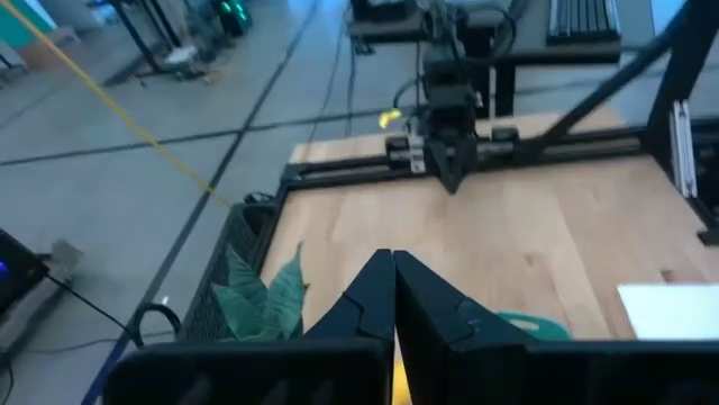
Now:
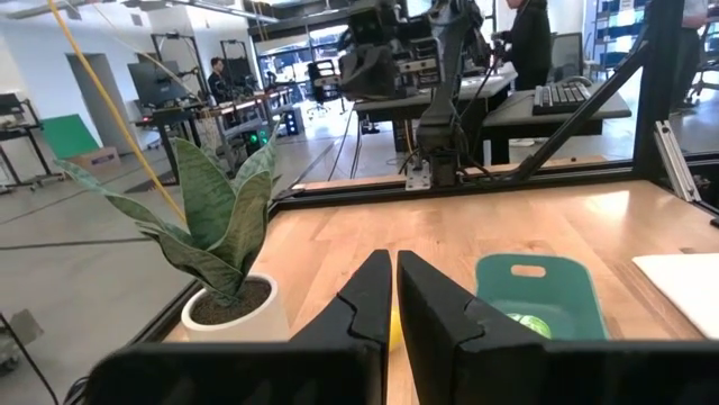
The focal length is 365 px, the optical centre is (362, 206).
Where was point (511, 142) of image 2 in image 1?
[518, 67]
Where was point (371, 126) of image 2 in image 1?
[365, 48]
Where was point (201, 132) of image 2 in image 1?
[163, 4]
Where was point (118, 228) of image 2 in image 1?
[111, 132]
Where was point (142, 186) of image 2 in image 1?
[118, 76]
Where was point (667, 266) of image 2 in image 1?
[645, 300]
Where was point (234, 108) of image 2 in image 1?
out of view
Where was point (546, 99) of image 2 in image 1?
[563, 22]
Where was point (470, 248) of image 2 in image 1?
[474, 260]
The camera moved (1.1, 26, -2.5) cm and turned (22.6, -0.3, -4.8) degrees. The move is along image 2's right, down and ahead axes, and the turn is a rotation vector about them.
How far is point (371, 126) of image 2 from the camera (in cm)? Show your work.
Match in image 1: (365, 48)
Lens distortion: small
Without the rotation = (365, 48) rotated by (-22.6, 0.3, 4.8) degrees = (373, 201)
Parallax in y = 201 - 126 = 75 px
Pixels from centre = 201 - 206 = -5 px
Depth = (focal length · move down - pixels from centre · move ahead) / parallax = (365 · 26 - (-5) · (-2.5)) / 75 = (9490 - 12.5) / 75 = 9477.5 / 75 = 126.4 cm
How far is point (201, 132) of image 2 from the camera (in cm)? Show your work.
Match in image 1: (163, 4)
Lens distortion: small
Without the rotation = (163, 4) rotated by (-22.6, 0.3, 4.8) degrees = (200, 152)
Parallax in y = 152 - 132 = 20 px
Pixels from centre = 152 - 206 = -54 px
Depth = (focal length · move down - pixels from centre · move ahead) / parallax = (365 · 26 - (-54) · (-2.5)) / 20 = (9490 - 135) / 20 = 9355 / 20 = 467.8 cm
